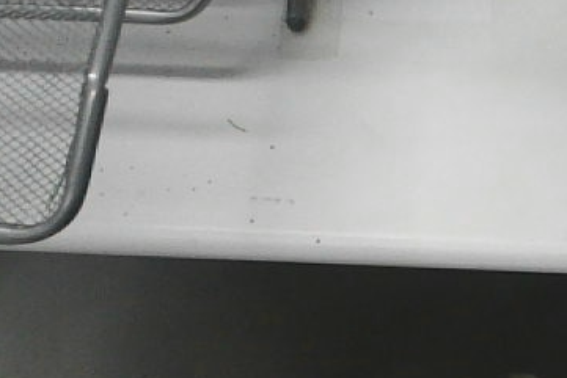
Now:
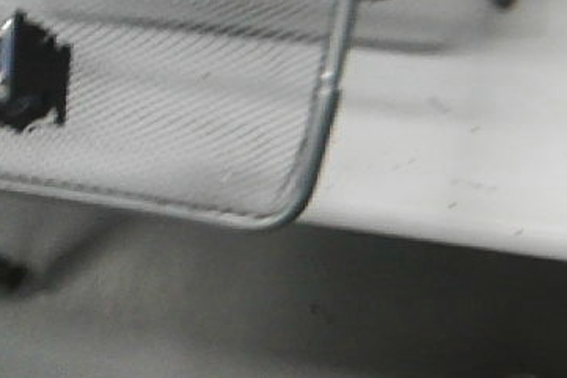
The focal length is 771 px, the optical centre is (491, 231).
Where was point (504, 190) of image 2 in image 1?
[308, 202]
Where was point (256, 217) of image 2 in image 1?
[26, 227]
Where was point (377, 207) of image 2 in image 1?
[178, 229]
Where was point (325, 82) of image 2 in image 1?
[93, 82]
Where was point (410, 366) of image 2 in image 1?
out of view
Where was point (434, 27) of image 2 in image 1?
[229, 52]
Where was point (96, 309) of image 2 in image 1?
out of view
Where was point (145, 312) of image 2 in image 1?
out of view
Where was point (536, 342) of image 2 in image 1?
out of view
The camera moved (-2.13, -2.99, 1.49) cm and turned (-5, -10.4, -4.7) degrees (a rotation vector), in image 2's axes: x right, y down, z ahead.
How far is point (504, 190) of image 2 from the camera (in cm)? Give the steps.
Same point in image 1: (308, 202)
Lens distortion: small
Without the rotation = (308, 202) rotated by (5, 10.4, 4.7) degrees = (456, 127)
Disparity in y = 127 - 190 = -63 px
Pixels from centre = 127 - 231 = -104 px
Depth = (focal length × move down - pixels from centre × move ahead) / disparity = (771 × (-2.99) - (-104) × 1.49) / (-63) = (-2305.29 - (-154.96)) / (-63) = -2150.33 / (-63) = 34.1 cm
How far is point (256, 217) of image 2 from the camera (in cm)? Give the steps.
Same point in image 1: (26, 227)
Lens distortion: small
Without the rotation = (26, 227) rotated by (5, 10.4, 4.7) degrees = (202, 133)
Disparity in y = 133 - 217 = -84 px
Pixels from centre = 133 - 231 = -98 px
Depth = (focal length × move down - pixels from centre × move ahead) / disparity = (771 × (-2.99) - (-98) × 1.49) / (-84) = (-2305.29 - (-146.02)) / (-84) = -2159.27 / (-84) = 25.7 cm
